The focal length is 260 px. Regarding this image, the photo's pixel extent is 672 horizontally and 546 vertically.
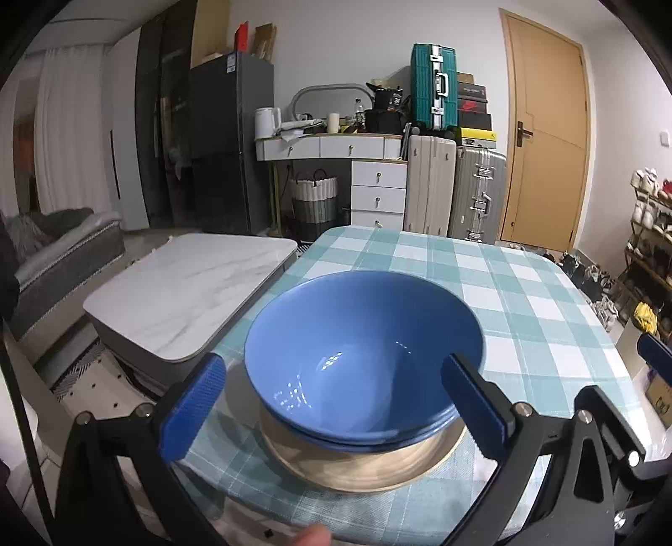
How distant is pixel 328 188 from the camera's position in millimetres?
1654

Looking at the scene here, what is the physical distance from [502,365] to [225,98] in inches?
78.46

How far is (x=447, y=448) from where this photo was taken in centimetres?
17.2

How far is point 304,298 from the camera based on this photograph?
0.229 meters

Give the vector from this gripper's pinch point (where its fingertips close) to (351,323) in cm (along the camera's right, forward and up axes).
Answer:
(1.7, 11.4, -0.8)

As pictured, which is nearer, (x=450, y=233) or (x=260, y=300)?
(x=260, y=300)

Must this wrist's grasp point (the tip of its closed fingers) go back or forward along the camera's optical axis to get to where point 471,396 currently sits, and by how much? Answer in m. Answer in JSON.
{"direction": "back", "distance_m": 0.051}

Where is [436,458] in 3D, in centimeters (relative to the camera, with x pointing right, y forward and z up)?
(8.8, 16.9, -15.4)

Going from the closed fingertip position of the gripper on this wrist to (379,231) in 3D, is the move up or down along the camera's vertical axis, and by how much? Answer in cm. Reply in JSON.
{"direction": "up", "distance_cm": 16.7}

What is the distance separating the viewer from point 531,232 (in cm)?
179.4

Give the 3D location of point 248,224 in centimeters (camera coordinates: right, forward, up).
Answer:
(-64.3, 183.6, 40.7)

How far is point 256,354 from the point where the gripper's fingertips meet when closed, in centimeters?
7.0

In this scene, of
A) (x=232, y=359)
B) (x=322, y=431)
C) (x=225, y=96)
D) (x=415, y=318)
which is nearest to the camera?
(x=322, y=431)

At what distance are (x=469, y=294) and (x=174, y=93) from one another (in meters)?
2.423

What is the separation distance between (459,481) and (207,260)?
2.733 feet

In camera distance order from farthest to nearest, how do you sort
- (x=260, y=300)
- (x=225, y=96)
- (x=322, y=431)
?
(x=225, y=96) → (x=260, y=300) → (x=322, y=431)

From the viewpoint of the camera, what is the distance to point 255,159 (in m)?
1.693

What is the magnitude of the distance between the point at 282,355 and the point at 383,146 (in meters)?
1.518

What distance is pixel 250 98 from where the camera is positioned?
1447mm

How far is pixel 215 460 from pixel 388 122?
168.4 cm

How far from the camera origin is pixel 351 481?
0.171 metres

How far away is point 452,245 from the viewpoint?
623 mm

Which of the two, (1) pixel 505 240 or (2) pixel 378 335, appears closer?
(2) pixel 378 335

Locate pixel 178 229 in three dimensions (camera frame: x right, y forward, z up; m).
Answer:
(-1.422, 2.018, 0.457)

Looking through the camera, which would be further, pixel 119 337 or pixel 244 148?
pixel 244 148

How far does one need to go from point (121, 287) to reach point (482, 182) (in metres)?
1.832

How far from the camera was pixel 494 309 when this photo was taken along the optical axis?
38.8cm
